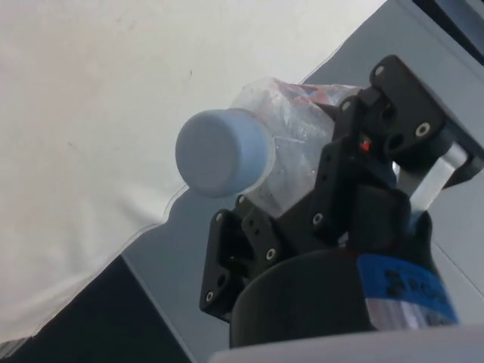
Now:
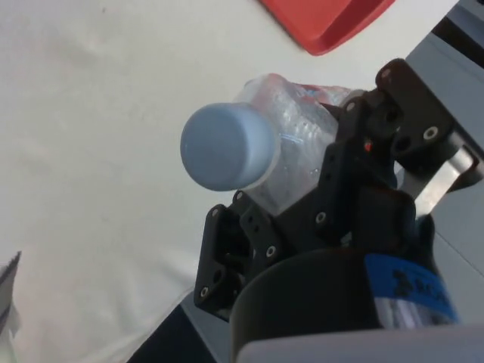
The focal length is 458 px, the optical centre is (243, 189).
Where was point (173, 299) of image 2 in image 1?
[126, 239]
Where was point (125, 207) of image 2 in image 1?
[96, 134]
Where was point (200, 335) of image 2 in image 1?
[137, 276]
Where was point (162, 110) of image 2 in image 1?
[154, 20]
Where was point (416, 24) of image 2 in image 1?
out of view
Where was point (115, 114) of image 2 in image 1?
[104, 18]
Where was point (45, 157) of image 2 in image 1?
[18, 63]
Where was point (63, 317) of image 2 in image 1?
[11, 254]
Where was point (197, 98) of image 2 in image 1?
[193, 12]
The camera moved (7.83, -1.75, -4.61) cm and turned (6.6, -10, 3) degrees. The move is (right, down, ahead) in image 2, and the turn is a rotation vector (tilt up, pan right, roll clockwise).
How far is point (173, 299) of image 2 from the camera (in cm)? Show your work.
Same point in image 1: (126, 239)
Lens distortion: small
Without the rotation = (126, 239) rotated by (-6.6, 10, -3) degrees = (211, 295)
Shift in x = 211 - 173 = 38 px
Pixels from centre = 211 - 243 = -32 px
Depth = (focal length * move right - pixels from centre * move ahead) / shift = (458 * 7.83 - (-32) * (-4.61)) / 38 = (3586.14 - 147.52) / 38 = 3438.62 / 38 = 90.5 cm
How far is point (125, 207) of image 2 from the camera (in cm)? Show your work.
Same point in image 1: (96, 134)
Lens distortion: small
Without the rotation = (96, 134) rotated by (-6.6, 10, -3) degrees = (180, 194)
Shift in x = 180 - 125 = 55 px
Pixels from centre = 180 - 243 = -63 px
Depth = (focal length * move right - pixels from centre * move ahead) / shift = (458 * 7.83 - (-63) * (-4.61)) / 55 = (3586.14 - 290.43) / 55 = 3295.71 / 55 = 59.9 cm
